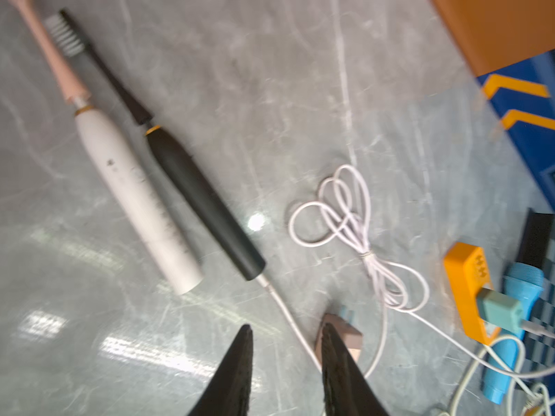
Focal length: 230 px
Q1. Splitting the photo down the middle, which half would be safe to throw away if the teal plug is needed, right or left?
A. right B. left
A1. B

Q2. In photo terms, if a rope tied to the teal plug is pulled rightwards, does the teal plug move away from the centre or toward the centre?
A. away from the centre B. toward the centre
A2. A

